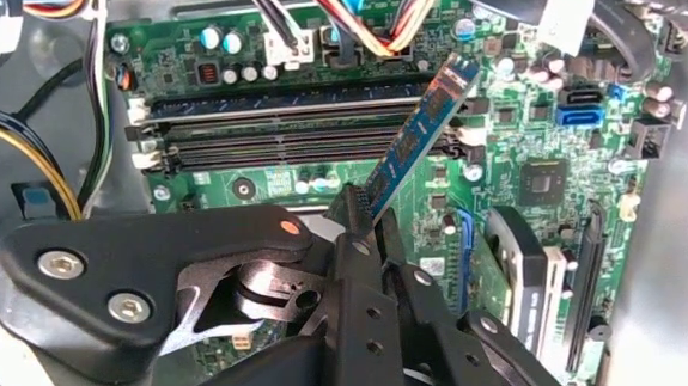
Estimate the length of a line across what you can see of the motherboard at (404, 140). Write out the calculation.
Real span ≈ 25.9 cm
Opposite edges: (110, 48), (636, 213)
Span in the image = √((636 − 110)² + (213 − 48)²) = 551 px
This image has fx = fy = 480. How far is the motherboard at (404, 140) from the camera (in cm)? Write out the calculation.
Distance = focal length × real span ÷ span in the image = 480 × 25.9 ÷ 551 = 22.6 cm
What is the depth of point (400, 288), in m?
0.125
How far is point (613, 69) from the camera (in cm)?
16.9
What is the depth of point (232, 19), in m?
0.203
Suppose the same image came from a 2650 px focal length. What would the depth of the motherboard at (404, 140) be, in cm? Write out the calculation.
Distance = focal length × real span ÷ span in the image = 2650 × 25.9 ÷ 551 = 124.6 cm
